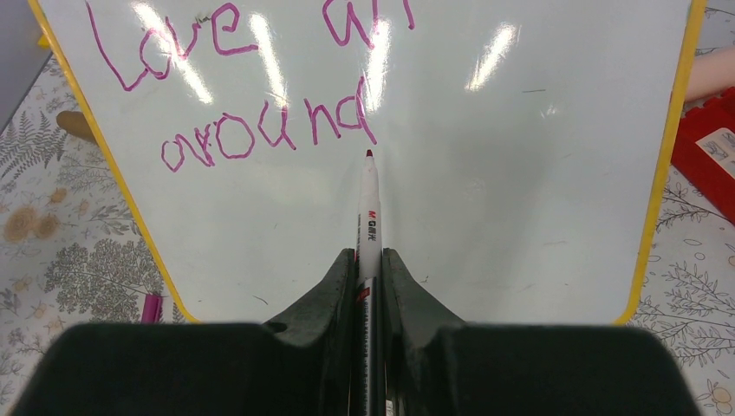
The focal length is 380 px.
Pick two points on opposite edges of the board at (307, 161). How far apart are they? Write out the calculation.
Physical size ≈ 35.0 cm
Opposite edges: (109, 161), (666, 161)
Apparent size = 666 - 109 = 557 px
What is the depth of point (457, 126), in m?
0.210
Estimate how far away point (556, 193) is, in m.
0.220
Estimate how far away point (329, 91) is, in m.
0.212
